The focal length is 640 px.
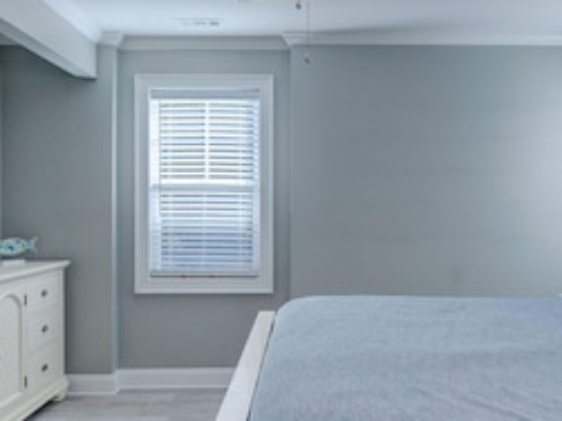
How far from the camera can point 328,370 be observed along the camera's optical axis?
1.60m

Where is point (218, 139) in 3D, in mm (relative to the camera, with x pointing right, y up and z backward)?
(-438, 505, -4632)

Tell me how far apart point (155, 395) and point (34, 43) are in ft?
7.90

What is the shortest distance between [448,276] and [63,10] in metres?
2.99

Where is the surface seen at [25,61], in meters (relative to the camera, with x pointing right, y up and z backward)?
(-1.73, 1.02, -4.49)

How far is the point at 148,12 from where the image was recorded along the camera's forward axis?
3.96m

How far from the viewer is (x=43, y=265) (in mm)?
4080

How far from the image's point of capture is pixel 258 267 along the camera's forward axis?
4.63 metres

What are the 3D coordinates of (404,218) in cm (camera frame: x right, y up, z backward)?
(86, -5, -444)

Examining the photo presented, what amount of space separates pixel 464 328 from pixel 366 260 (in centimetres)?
229

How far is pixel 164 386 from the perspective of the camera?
461 centimetres

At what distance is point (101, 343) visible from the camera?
4505 mm

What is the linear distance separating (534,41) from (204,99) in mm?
2329

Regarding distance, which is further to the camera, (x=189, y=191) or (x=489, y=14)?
(x=189, y=191)

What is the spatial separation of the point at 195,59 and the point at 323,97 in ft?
3.15

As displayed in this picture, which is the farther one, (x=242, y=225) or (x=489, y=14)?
(x=242, y=225)

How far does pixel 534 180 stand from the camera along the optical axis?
14.4 feet

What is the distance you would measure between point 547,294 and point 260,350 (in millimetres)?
2810

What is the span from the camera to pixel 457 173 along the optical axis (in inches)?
174

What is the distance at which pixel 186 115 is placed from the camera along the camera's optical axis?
4.64m
